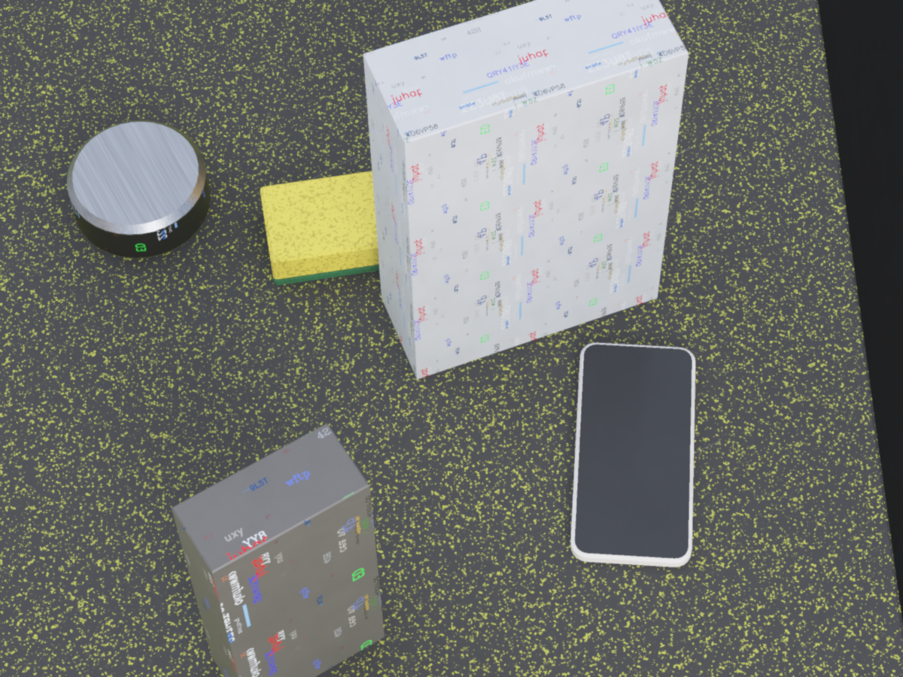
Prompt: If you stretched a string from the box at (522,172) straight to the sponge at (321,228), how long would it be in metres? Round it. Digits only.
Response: 0.2

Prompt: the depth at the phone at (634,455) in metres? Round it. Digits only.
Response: 1.3

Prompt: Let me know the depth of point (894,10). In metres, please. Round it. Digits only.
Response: 2.1

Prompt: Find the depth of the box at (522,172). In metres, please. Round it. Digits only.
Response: 1.2

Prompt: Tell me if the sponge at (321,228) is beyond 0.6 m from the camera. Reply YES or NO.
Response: YES

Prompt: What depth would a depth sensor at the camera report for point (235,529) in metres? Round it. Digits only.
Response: 1.1

